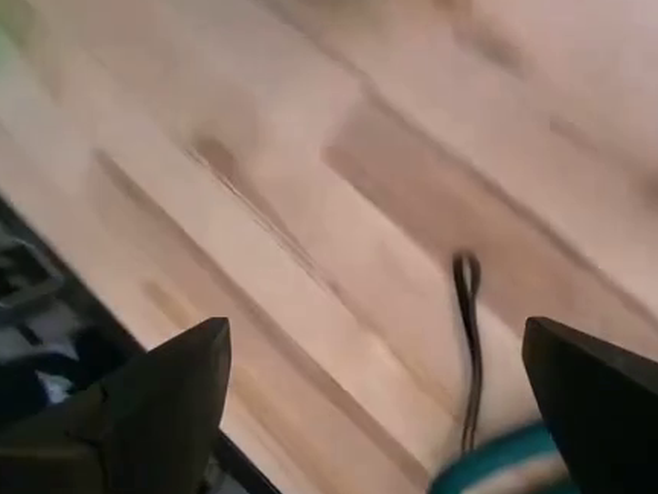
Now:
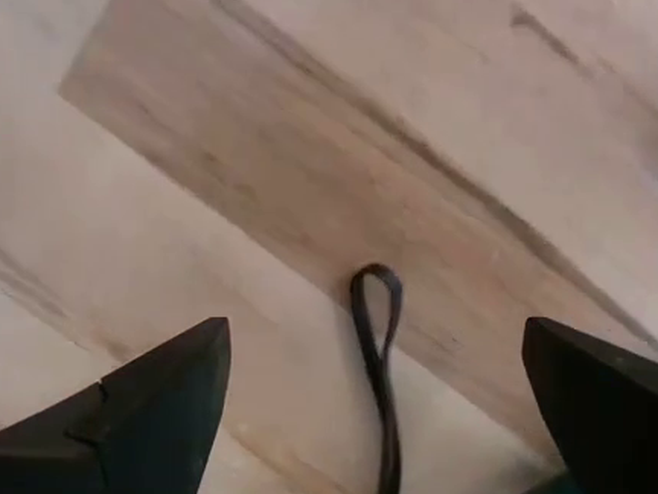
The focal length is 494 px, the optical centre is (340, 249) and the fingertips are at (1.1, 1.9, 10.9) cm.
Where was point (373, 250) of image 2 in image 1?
[467, 243]
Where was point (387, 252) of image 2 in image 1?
[478, 240]
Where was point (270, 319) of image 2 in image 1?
[411, 280]
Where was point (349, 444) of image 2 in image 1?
[454, 364]
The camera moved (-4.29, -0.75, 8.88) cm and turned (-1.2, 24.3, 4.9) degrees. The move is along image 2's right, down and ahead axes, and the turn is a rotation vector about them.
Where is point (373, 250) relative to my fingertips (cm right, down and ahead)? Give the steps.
In image 1: (467, 243)
Lens distortion: small
Corrected for the turn = (467, 243) rotated by (1.2, -24.3, -4.9) degrees = (253, 231)
Disparity in x = 253 − 373 = -120 px
Pixels from centre = 253 − 340 = -87 px
Depth = (focal length × move right − pixels from centre × move ahead) / disparity = (494 × (-4.29) − (-87) × 8.88) / (-120) = (-2119.26 − (-772.56)) / (-120) = -1346.7 / (-120) = 11.2 cm
Right of the camera = (x − centre x) × depth / focal length = (373 − 340) × 11.2 / 494 = 0.7 cm
Down from the camera = (y − centre y) × depth / focal length = (250 − 249) × 11.2 / 494 = 0.0 cm
Offset = (right, down, depth) − fingertips = (0.7, 0.0, 11.2) − (1.1, 1.9, 10.9) = (-0.4, -1.9, 0.3) cm
Between the fingers? maybe
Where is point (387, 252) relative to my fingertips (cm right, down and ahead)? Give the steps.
In image 1: (478, 240)
Lens distortion: small
Corrected for the turn = (478, 240) rotated by (1.2, -24.3, -4.9) degrees = (263, 227)
Disparity in x = 263 − 387 = -124 px
Pixels from centre = 263 − 340 = -77 px
Depth = (focal length × move right − pixels from centre × move ahead) / disparity = (494 × (-4.29) − (-77) × 8.88) / (-124) = (-2119.26 − (-683.76)) / (-124) = -1435.5 / (-124) = 11.6 cm
Right of the camera = (x − centre x) × depth / focal length = (387 − 340) × 11.6 / 494 = 1.1 cm
Down from the camera = (y − centre y) × depth / focal length = (252 − 249) × 11.6 / 494 = 0.1 cm
Offset = (right, down, depth) − fingertips = (1.1, 0.1, 11.6) − (1.1, 1.9, 10.9) = (0.0, -1.8, 0.7) cm
Between the fingers? maybe
